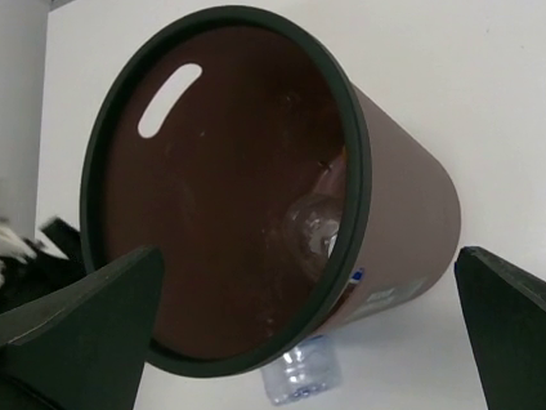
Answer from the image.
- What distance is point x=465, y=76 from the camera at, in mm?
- Roughly 438 millimeters.
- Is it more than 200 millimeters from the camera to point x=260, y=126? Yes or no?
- Yes.
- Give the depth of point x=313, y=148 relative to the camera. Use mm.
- Its depth is about 468 millimeters.
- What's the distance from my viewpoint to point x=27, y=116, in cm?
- Around 91.4 centimeters.
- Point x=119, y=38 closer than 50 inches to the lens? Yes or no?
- Yes.
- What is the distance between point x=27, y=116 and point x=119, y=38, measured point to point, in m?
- Looks like 0.292 meters.
